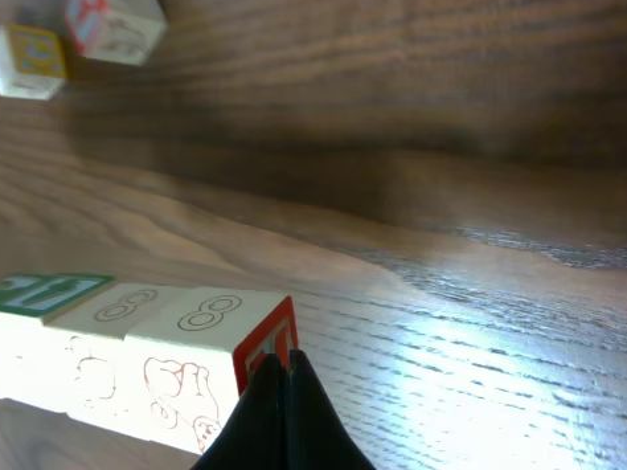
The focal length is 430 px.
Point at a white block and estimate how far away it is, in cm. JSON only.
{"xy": [199, 346], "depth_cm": 9.0}
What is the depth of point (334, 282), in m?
0.161
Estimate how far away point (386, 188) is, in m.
0.142
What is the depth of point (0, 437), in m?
0.450
